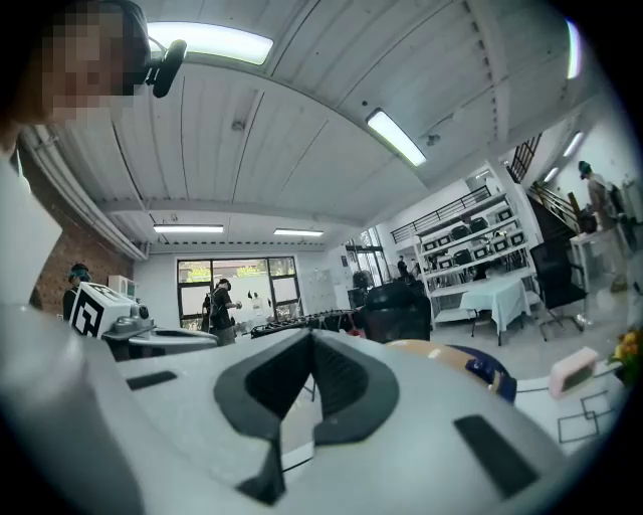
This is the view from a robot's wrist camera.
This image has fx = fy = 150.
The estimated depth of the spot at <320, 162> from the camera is 1910 mm.
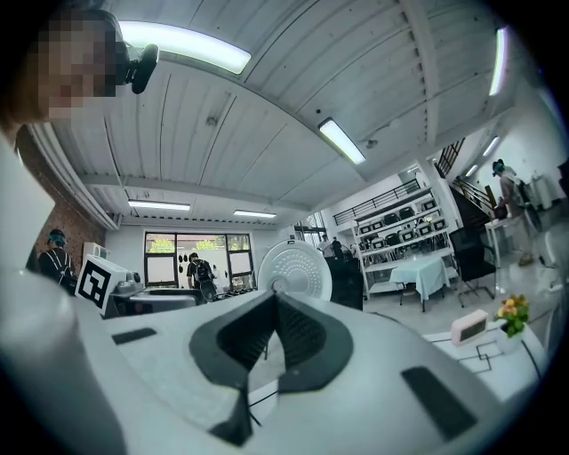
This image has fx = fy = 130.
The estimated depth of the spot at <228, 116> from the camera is 1272 mm.
